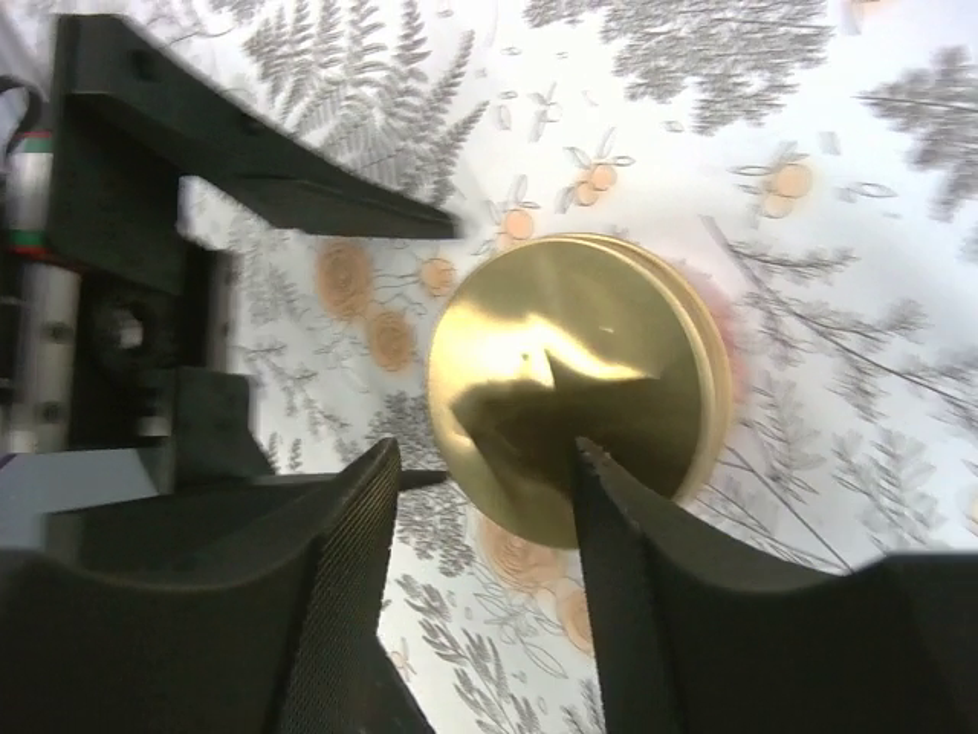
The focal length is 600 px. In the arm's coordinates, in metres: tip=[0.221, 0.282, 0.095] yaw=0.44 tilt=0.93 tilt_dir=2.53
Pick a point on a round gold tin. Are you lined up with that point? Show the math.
Round gold tin: pixel (572, 337)
Going straight down, the gripper lands at: (514, 440)
Error right in the image ~ 0.017 m
Error up in the image ~ 0.029 m
Image right, in the arm's axes = (cos(yaw), sin(yaw)) = (cos(0.44), sin(0.44)) = (0.905, 0.426)
Image up, in the arm's axes = (-sin(yaw), cos(yaw)) = (-0.426, 0.905)
Move = error right * image right + error up * image up = 0.017 * (0.905, 0.426) + 0.029 * (-0.426, 0.905) = (0.003, 0.033) m
New position = tip + move = (0.221, 0.282) + (0.003, 0.033) = (0.224, 0.315) m
Length of the move = sqrt(0.003**2 + 0.033**2) = 0.033 m
Lined up (within 0.02 m)? 0.033 >= 0.02, so no
